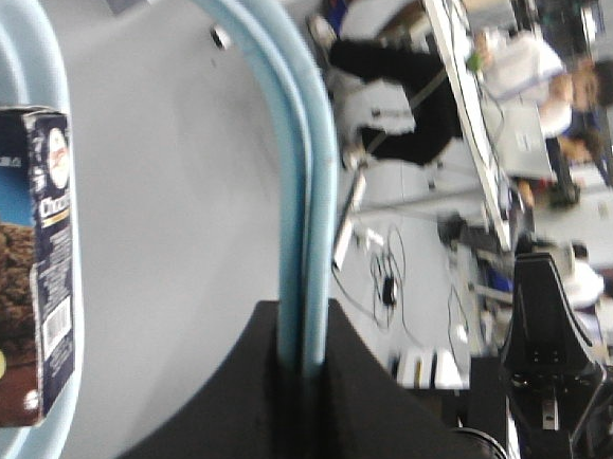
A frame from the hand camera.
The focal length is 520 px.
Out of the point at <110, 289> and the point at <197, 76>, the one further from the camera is the point at <197, 76>.
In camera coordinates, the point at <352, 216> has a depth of 2.33 m.
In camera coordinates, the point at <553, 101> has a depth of 2.19 m.
